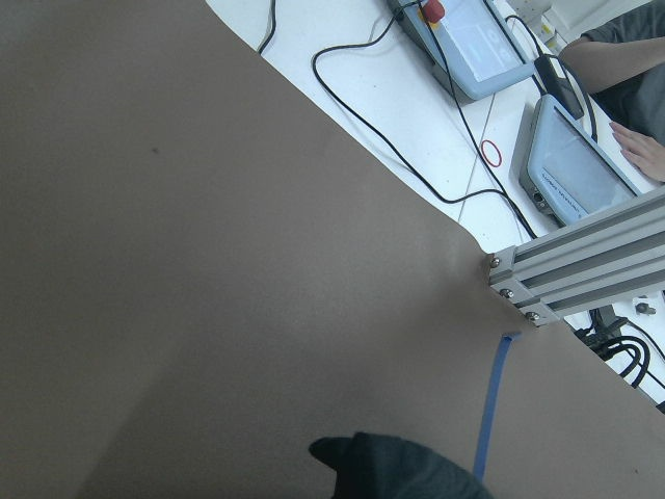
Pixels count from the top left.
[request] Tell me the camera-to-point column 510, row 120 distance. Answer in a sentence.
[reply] Looking through the camera, point column 510, row 120 is about 738mm away.
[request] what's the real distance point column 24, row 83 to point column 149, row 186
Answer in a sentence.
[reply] Point column 149, row 186 lies at a distance from point column 24, row 83 of about 75mm.
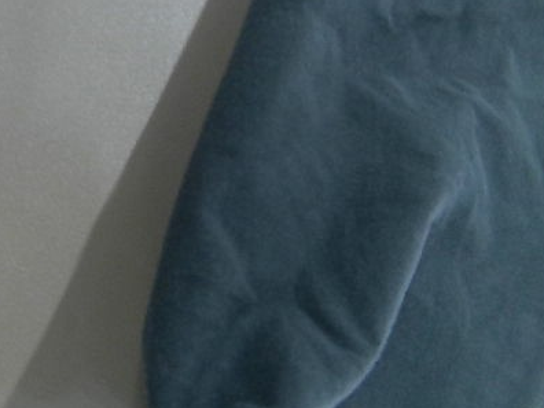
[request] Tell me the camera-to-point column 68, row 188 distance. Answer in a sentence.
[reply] Looking through the camera, point column 68, row 188 is about 148mm away.
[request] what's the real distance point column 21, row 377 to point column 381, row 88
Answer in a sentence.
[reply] Point column 381, row 88 lies at a distance from point column 21, row 377 of about 131mm.
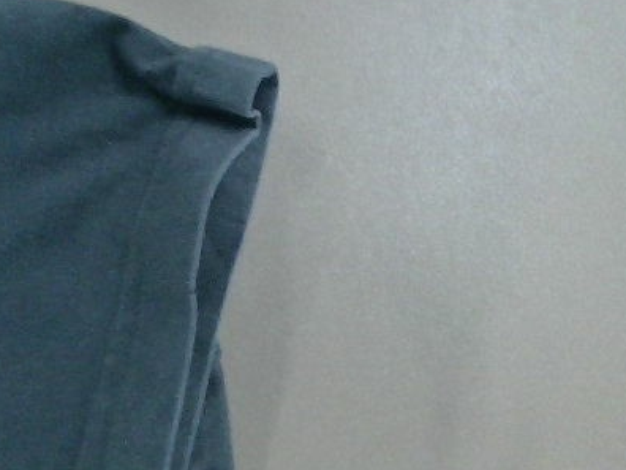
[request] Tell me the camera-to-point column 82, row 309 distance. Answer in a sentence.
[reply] Looking through the camera, point column 82, row 309 is about 181mm away.
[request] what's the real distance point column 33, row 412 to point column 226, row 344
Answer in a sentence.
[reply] Point column 226, row 344 lies at a distance from point column 33, row 412 of about 52mm.
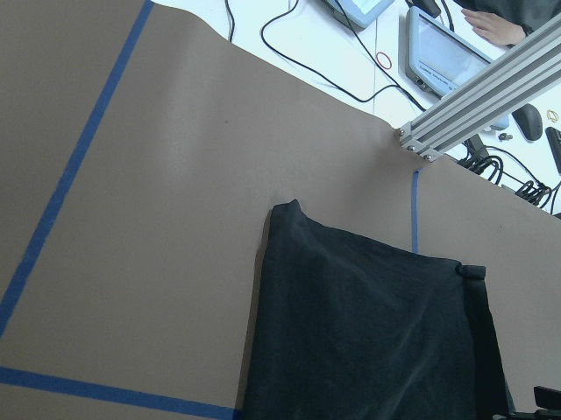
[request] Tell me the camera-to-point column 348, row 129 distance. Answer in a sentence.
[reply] Looking through the camera, point column 348, row 129 is about 545mm away.
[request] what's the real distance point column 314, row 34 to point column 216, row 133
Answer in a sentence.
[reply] Point column 216, row 133 lies at a distance from point column 314, row 34 of about 427mm.
